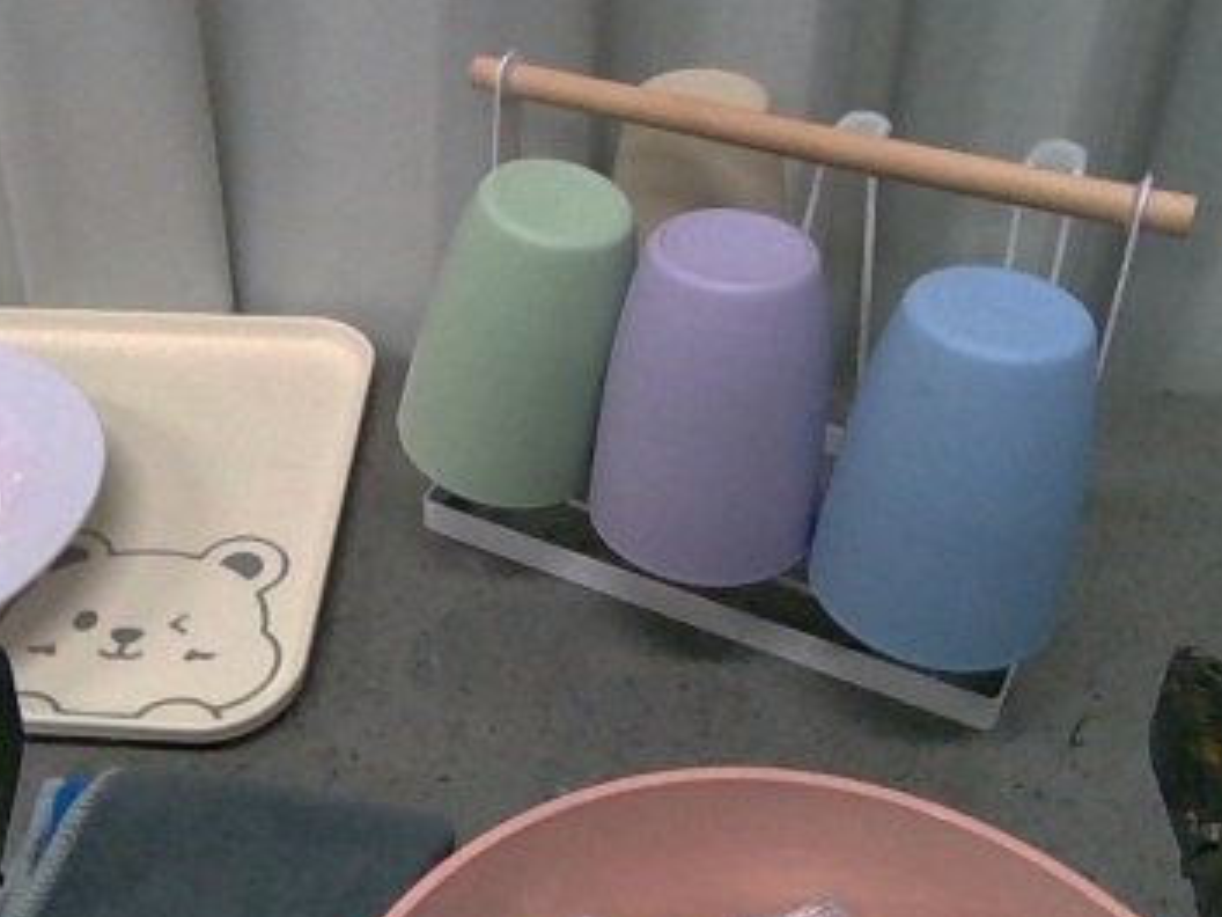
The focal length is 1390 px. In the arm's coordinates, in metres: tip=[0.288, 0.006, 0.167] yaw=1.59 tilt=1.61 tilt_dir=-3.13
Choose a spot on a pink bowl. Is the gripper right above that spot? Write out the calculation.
Pink bowl: pixel (480, 911)
Going straight down, the gripper lands: below the picture
Error right in the picture ≈ -0.005 m
Error up in the picture ≈ 0.138 m
Picture right, in the arm's axes = (cos(yaw), sin(yaw)) = (cos(1.59), sin(1.59)) = (-0.019, 1.000)
Picture up, in the arm's axes = (-sin(yaw), cos(yaw)) = (-1.000, -0.019)
Move = error right × picture right + error up × picture up = -0.005 × (-0.019, 1.000) + 0.138 × (-1.000, -0.019) = (-0.138, -0.008) m
Goal = tip + move = (0.288, 0.006) + (-0.138, -0.008) = (0.150, -0.002) m
Length of the move = √((-0.138)² + (-0.008)²) = 0.138 m
Lined up (within 0.02 m)? 0.138 ≥ 0.02, so no
